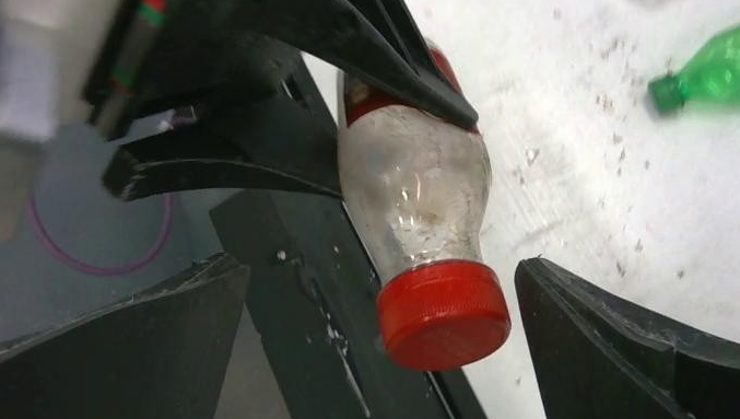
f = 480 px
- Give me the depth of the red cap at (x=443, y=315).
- Measured from the camera, the red cap at (x=443, y=315) is 13.2cm away.
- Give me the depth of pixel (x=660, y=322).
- Measured from the camera, pixel (x=660, y=322) is 8.8cm away.
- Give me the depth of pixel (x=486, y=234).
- Measured from the camera, pixel (x=486, y=234) is 42.2cm away.
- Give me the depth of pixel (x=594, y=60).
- Measured from the camera, pixel (x=594, y=60) is 42.0cm away.
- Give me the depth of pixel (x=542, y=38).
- Measured from the camera, pixel (x=542, y=38) is 43.9cm away.
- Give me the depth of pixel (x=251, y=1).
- Measured from the camera, pixel (x=251, y=1) is 12.4cm away.
